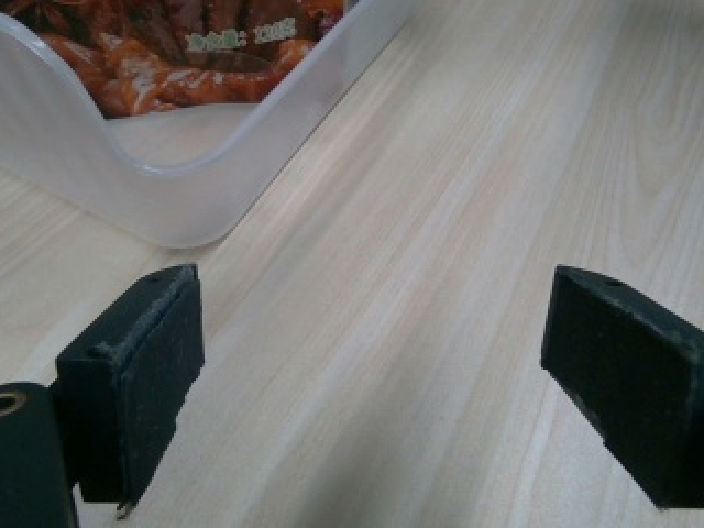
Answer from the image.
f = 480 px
What is the distance between the camera and the spot at pixel (x=97, y=124)? [millimetres] Just the number. Answer: 111
Please estimate how far the spot at pixel (x=621, y=419) lies from the spot at pixel (x=97, y=124). [millimetres] Just the number. Answer: 122
Can you tell how far the spot at pixel (x=100, y=361) is from the camera? [millimetres] Just the number. Answer: 58
What's the distance from my viewpoint to the spot at pixel (x=621, y=419)? [millimetres] Just the number. Answer: 71
How far off is the spot at pixel (x=667, y=262) from whoever took this picture? [millimetres] Just the number. Answer: 194
how far away is the spot at pixel (x=425, y=23) from the camera in this shot
[millimetres] Just the number. Answer: 274
Estimate how far the spot at pixel (x=100, y=361) lies from the spot at pixel (x=232, y=89) in the physical scene. [millimetres] Just the number. Answer: 171
